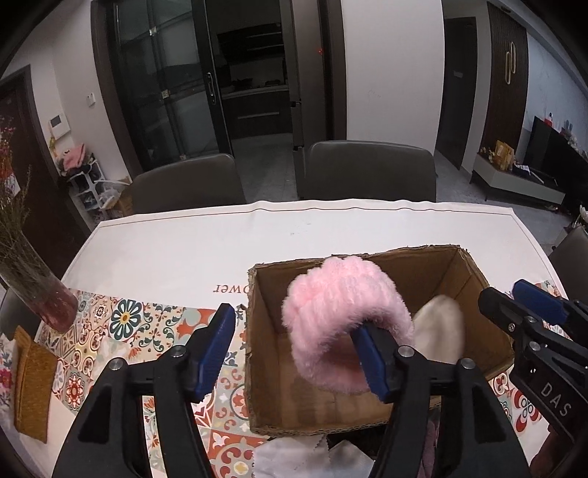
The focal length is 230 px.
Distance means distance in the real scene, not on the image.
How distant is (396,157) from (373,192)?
0.118 m

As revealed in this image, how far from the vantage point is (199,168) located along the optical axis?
552 millimetres

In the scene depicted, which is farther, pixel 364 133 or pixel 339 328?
pixel 364 133

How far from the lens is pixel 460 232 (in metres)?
0.426

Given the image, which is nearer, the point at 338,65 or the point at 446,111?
the point at 338,65

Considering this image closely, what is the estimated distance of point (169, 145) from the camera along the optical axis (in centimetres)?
133.7

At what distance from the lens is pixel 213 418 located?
0.229 meters

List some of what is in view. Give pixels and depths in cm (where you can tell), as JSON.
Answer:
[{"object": "patterned floral tile runner", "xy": [121, 324], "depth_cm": 33.6}, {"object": "mustard knitted cloth", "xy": [33, 385]}, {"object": "open brown cardboard box", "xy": [265, 331]}, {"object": "fluffy pink ring-shaped headband", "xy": [343, 320]}]

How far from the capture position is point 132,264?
0.449 m

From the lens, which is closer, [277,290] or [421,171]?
[277,290]

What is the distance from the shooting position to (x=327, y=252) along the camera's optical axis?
0.423 metres

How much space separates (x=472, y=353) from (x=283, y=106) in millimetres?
3296

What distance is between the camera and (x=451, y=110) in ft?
6.852

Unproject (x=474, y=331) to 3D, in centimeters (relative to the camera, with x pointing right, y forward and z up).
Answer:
(20.2, 17.6, -9.0)

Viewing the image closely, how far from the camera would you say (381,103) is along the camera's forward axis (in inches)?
39.05

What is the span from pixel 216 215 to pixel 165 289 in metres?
0.233

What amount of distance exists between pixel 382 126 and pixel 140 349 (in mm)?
1432

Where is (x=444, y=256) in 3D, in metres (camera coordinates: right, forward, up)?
(0.173, 0.213, -0.007)
